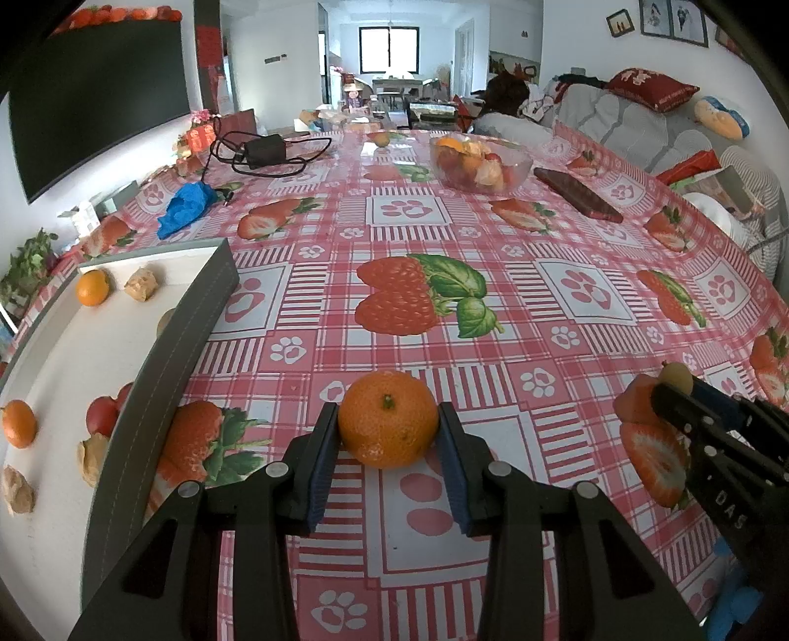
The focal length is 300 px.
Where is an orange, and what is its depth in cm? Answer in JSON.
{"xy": [387, 419], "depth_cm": 9.7}
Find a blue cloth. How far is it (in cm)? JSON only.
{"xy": [193, 198], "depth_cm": 28.7}
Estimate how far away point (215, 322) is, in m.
0.168
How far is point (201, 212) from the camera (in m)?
0.282
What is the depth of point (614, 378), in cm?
13.6
